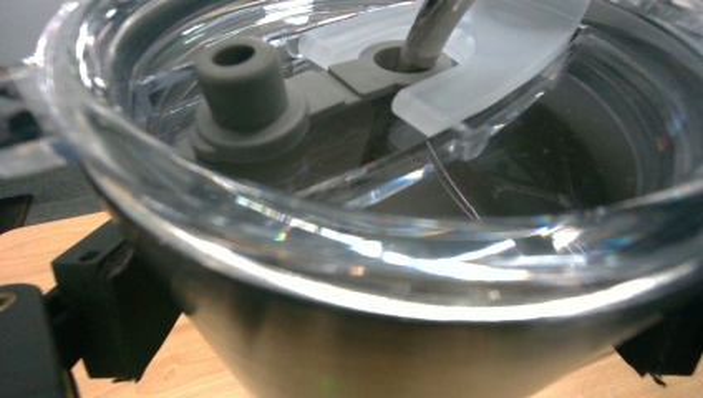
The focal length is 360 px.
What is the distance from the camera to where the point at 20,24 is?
93.2 cm

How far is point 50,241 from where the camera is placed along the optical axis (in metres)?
0.362

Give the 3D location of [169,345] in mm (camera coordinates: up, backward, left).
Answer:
(-121, -295, 150)

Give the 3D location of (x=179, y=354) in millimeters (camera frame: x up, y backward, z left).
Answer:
(-125, -290, 139)

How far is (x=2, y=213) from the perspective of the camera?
116.1cm

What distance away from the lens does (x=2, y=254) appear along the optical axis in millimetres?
349

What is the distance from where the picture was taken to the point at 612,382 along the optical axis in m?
0.292

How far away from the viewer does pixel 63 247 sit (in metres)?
0.357

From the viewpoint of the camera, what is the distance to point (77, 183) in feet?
4.270

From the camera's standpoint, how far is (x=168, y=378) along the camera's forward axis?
0.277 meters
